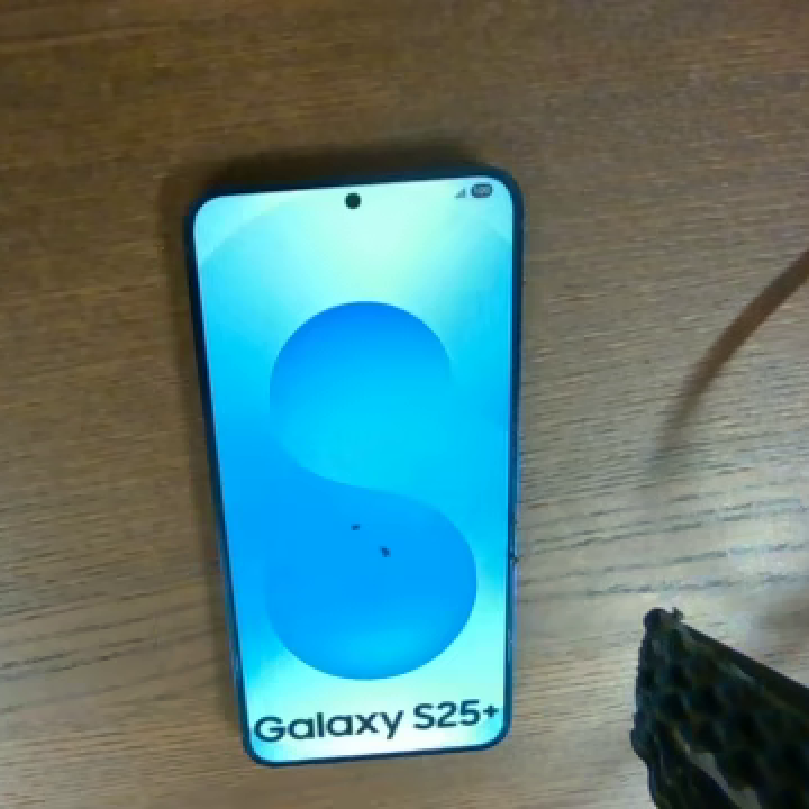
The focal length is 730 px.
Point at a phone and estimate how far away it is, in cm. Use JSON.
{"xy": [353, 273], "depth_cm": 16.5}
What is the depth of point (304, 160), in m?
0.166
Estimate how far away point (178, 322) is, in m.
0.175
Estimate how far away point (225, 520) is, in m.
0.182
